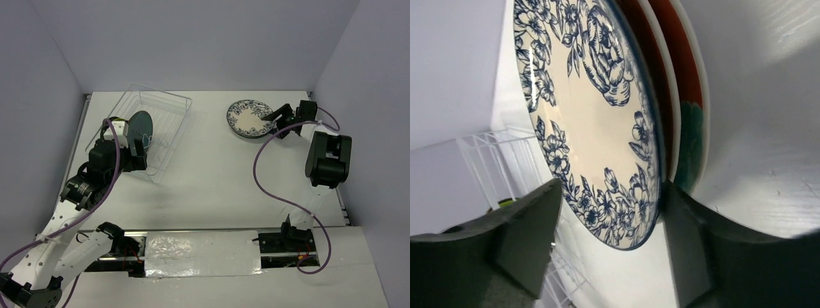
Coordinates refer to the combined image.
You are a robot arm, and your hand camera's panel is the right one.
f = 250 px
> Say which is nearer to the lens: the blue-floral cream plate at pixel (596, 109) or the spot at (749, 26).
The spot at (749, 26).
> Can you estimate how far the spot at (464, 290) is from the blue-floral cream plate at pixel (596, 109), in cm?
15.7 centimetres.
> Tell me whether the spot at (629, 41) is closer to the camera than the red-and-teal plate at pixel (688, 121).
Yep.
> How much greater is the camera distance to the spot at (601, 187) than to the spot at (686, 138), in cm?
9.0 centimetres.
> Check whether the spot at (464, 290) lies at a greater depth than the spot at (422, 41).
Nope.
